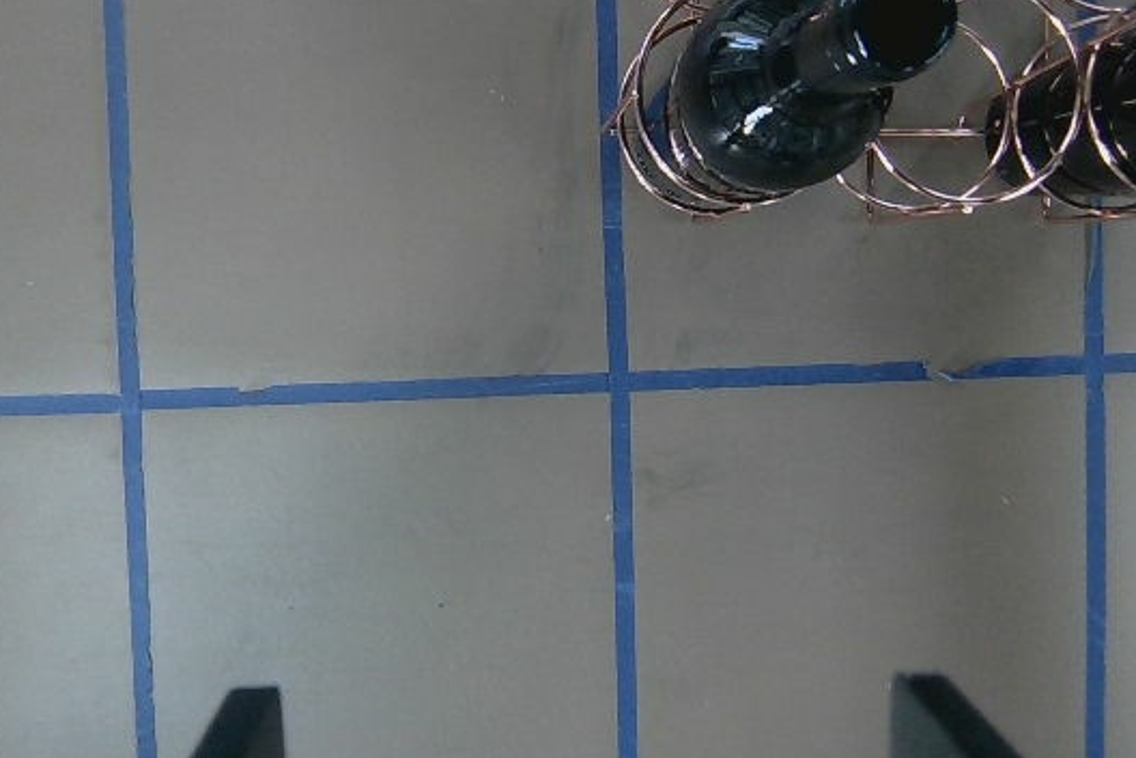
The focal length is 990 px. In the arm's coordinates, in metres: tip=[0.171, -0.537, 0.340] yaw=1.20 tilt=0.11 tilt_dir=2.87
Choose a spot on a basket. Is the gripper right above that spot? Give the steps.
Basket: at (954, 164)
Where the gripper would land: (540, 460)
Error right in the image ≈ 0.207 m
Error up in the image ≈ 0.144 m
Image right, in the arm's axes = (cos(yaw), sin(yaw)) = (cos(1.20), sin(1.20)) = (0.362, 0.932)
Image up, in the arm's axes = (-sin(yaw), cos(yaw)) = (-0.932, 0.362)
Move = error right × image right + error up × image up = 0.207 × (0.362, 0.932) + 0.144 × (-0.932, 0.362) = (-0.059, 0.245) m
Goal = tip + move = (0.171, -0.537) + (-0.059, 0.245) = (0.112, -0.292) m
Distance to move = √((-0.059)² + 0.245²) = 0.252 m
Lined up (within 0.02 m)? 0.252 ≥ 0.02, so no
